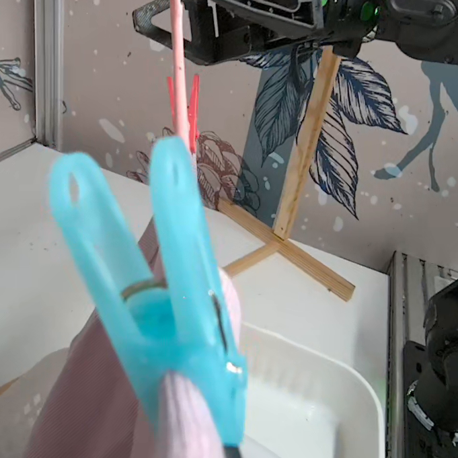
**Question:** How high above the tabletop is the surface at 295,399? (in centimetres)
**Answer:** about 0.0 cm

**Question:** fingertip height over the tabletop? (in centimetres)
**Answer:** about 32.7 cm

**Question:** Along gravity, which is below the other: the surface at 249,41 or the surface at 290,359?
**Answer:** the surface at 290,359

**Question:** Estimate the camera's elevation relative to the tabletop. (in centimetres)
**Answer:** about 41.7 cm

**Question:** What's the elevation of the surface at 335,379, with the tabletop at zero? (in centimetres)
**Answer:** about 4.0 cm

